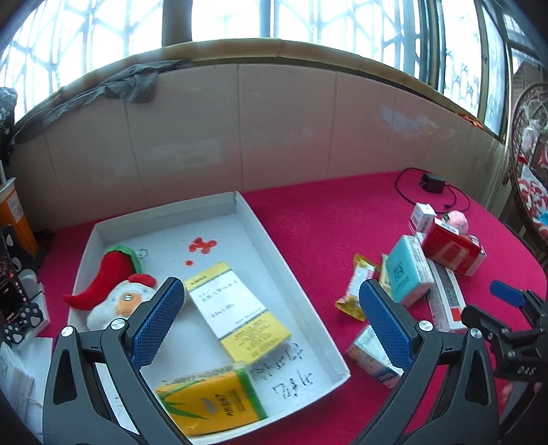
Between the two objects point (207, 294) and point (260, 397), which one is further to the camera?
point (207, 294)

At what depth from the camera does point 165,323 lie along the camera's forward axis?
8.4 centimetres

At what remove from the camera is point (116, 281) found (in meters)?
0.191

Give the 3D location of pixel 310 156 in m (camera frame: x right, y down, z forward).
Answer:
(0.085, -0.146, 0.433)

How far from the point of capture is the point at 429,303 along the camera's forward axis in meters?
0.208

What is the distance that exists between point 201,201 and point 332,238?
214 millimetres

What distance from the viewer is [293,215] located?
14.34 inches

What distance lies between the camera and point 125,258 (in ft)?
0.696

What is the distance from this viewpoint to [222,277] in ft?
0.728

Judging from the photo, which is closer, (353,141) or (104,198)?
(104,198)

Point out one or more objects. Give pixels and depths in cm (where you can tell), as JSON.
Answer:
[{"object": "yellow-and-white box", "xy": [240, 307], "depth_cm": 19.4}, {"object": "white plush toy", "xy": [116, 304], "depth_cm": 14.4}, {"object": "phone stand", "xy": [30, 313]}, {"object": "chili plush", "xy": [109, 274], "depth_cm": 18.9}, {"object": "orange cup", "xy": [13, 215]}, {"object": "white tray", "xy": [301, 307], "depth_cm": 19.4}]

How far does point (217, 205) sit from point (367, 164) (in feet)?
1.301

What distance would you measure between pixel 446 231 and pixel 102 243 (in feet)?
1.680

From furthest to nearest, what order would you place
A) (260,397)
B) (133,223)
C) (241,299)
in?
(133,223) > (241,299) > (260,397)

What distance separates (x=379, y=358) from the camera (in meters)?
0.138

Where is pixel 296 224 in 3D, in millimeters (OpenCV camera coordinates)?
(41, -1, 344)

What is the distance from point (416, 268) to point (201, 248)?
0.277 m

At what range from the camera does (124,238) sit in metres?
0.293
